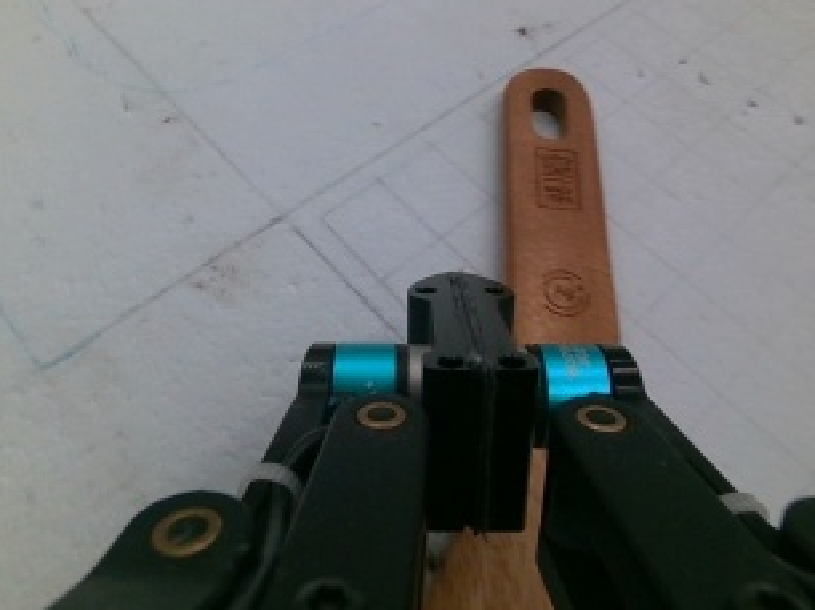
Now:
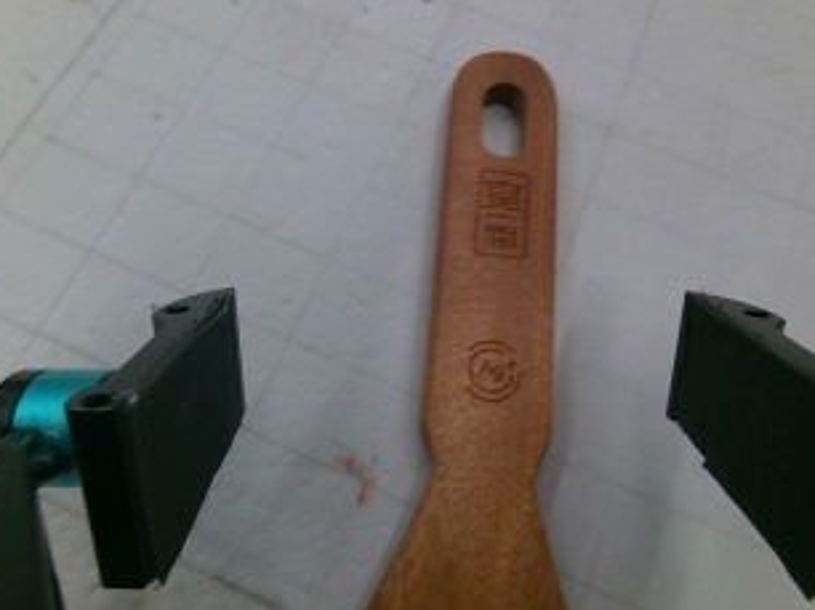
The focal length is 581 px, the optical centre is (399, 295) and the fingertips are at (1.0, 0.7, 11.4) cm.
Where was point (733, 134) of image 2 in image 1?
out of view
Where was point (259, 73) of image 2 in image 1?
[649, 126]
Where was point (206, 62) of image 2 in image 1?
[610, 106]
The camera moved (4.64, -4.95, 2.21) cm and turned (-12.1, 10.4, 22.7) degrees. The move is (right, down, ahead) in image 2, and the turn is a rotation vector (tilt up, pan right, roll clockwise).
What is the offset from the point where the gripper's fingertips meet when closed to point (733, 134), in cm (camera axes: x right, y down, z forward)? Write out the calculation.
Match in image 1: out of view, so can't triangulate
Estimated depth ≈ 14.3 cm
Right of the camera = (x − centre x) × depth ÷ focal length = (733 − 399) × 14.3 ÷ 581 = 8.2 cm
Down from the camera = (y − centre y) × depth ÷ focal length = (134 − 295) × 14.3 ÷ 581 = -4.0 cm
Offset = (right, down, depth) − fingertips = (8.2, -4.0, 14.3) − (1.0, 0.7, 11.4) = (7.2, -4.7, 2.9) cm
Is that point where the fingertips would close? no
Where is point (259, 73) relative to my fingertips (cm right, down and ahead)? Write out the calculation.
Match in image 1: (649, 126)
Lens distortion: small
Without the rotation = (649, 126) rotated by (12.1, -10.4, -22.7) degrees = (441, -73)
Shift in x = 441 − 259 = 182 px
Pixels from centre = 441 − 399 = 42 px
Depth = (focal length × move right − pixels from centre × move ahead) ÷ shift = (581 × 4.64 − 42 × 2.21) ÷ 182 = (2695.84 − 92.82) ÷ 182 = 2603.02 ÷ 182 = 14.3 cm
Right of the camera = (x − centre x) × depth ÷ focal length = (259 − 399) × 14.3 ÷ 581 = -3.4 cm
Down from the camera = (y − centre y) × depth ÷ focal length = (73 − 295) × 14.3 ÷ 581 = -5.5 cm
Offset = (right, down, depth) − fingertips = (-3.4, -5.5, 14.3) − (1.0, 0.7, 11.4) = (-4.4, -6.2, 2.9) cm
Is that point where the fingertips would close? no
